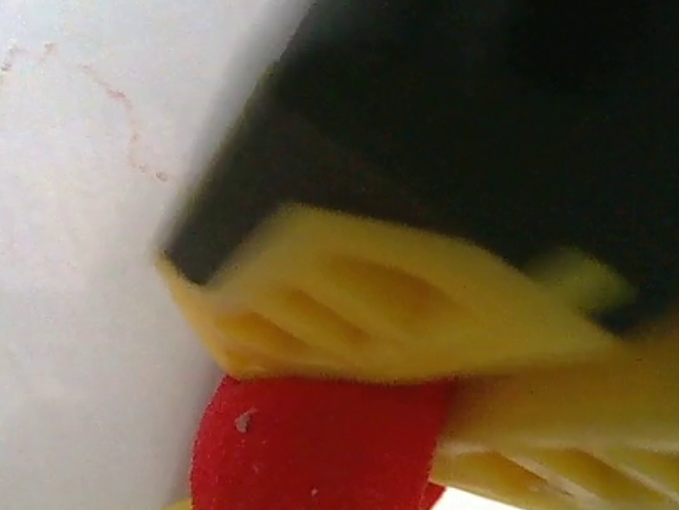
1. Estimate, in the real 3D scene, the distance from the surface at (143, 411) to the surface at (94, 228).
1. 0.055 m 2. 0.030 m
2
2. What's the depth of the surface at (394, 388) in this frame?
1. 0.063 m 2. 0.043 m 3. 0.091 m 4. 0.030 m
1
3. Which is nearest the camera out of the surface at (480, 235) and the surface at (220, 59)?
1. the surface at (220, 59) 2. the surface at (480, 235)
2
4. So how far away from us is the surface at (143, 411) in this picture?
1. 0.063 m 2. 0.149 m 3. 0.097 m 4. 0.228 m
3
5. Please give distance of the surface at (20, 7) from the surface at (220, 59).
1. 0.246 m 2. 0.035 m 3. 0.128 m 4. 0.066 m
2
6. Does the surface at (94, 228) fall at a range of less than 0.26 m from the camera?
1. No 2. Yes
2
